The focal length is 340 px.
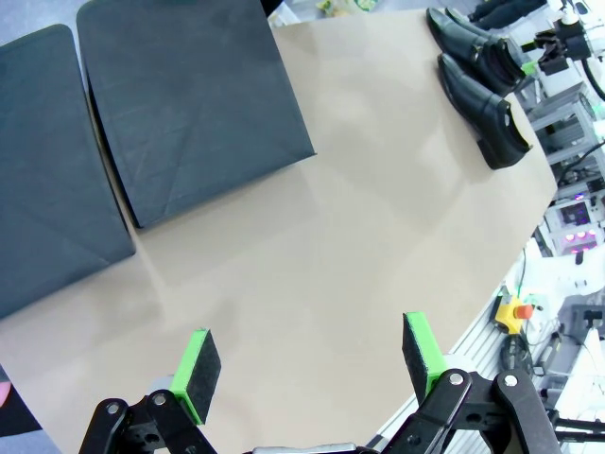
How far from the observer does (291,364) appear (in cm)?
40.1

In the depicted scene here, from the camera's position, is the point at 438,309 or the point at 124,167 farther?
the point at 438,309

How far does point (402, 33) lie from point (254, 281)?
58.2cm

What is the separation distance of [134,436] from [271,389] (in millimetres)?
323

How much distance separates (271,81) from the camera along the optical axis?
36.2 cm

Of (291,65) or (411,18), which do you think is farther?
(411,18)

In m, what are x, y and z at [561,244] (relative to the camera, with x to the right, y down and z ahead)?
(2.164, 0.101, 2.343)

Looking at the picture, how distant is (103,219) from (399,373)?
17.08 inches

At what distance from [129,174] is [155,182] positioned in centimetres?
2.6

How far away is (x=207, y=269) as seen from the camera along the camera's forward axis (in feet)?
1.245

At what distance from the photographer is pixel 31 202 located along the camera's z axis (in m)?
0.239

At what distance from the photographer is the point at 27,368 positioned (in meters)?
0.266

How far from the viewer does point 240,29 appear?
0.337 m

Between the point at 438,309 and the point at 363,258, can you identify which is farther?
the point at 438,309

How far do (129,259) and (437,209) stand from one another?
1.545 feet

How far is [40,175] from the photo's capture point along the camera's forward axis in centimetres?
24.1

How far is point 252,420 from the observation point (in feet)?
1.205

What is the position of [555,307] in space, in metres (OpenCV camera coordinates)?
(0.695, 0.209, 0.761)

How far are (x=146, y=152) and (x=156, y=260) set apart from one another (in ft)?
0.401

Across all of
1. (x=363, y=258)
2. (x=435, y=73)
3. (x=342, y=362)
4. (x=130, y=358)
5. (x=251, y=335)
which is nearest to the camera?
(x=130, y=358)

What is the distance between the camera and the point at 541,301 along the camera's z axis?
2.540ft

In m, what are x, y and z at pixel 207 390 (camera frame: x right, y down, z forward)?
(-0.037, 0.059, 0.116)

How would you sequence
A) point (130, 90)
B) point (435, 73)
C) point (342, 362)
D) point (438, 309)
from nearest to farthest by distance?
point (130, 90) → point (342, 362) → point (438, 309) → point (435, 73)
